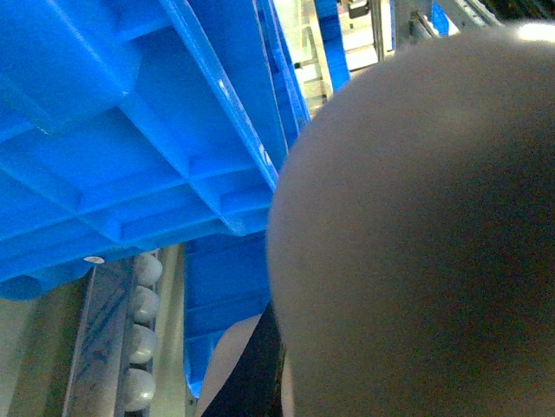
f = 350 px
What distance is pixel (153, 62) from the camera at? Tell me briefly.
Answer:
The distance between the lens and pixel (153, 62) is 3 inches.
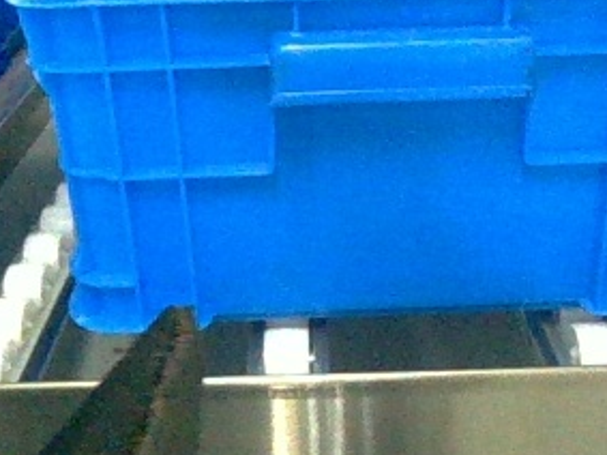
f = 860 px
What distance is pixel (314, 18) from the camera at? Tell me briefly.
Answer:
The distance between the lens and pixel (314, 18) is 13 inches.
